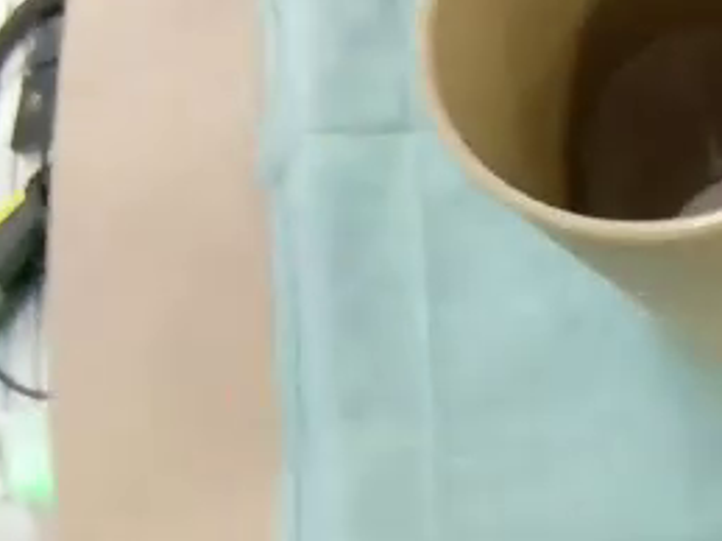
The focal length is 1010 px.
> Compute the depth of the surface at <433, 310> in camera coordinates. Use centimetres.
Its depth is about 34.5 cm.
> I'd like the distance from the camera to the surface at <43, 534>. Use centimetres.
Maybe 57.8 cm.
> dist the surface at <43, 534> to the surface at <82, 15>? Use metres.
Best guess: 0.298 m.
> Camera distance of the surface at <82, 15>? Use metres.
0.497 m or so.
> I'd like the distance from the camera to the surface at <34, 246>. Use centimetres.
It's 63.3 cm away.
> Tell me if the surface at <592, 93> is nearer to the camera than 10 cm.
nope
